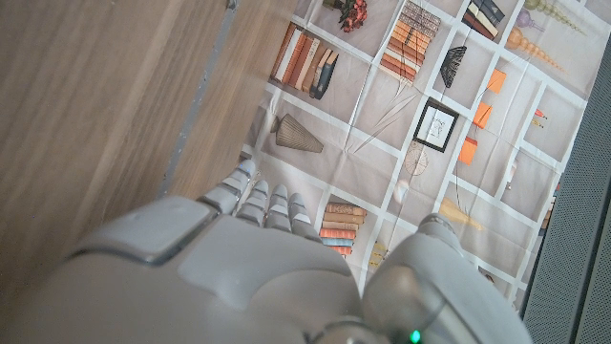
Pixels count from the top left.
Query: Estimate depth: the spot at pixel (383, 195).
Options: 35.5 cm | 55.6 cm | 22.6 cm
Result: 55.6 cm
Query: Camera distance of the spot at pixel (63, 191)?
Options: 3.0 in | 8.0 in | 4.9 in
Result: 4.9 in
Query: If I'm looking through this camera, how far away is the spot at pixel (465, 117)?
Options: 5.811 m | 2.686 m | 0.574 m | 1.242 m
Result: 0.574 m
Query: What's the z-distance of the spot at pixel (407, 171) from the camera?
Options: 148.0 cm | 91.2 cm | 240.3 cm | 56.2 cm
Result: 56.2 cm
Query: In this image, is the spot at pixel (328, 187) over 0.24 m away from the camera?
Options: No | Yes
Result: Yes
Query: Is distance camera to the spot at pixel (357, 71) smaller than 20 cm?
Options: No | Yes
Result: No
